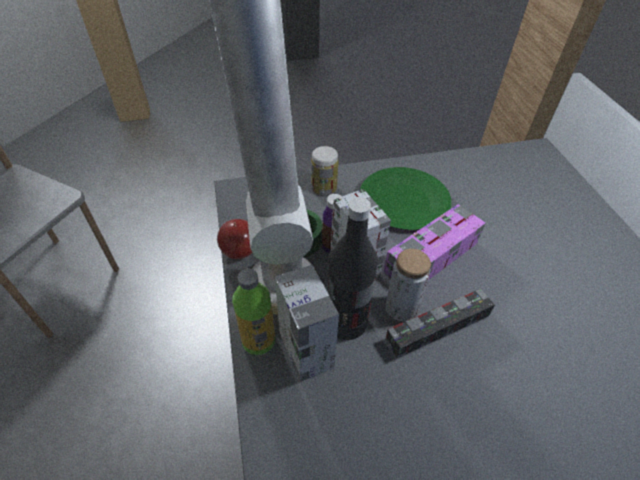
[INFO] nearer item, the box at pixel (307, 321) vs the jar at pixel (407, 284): the box
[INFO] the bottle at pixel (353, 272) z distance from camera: 0.673 metres
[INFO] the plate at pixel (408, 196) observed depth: 1.067 metres
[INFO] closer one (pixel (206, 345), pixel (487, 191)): pixel (487, 191)
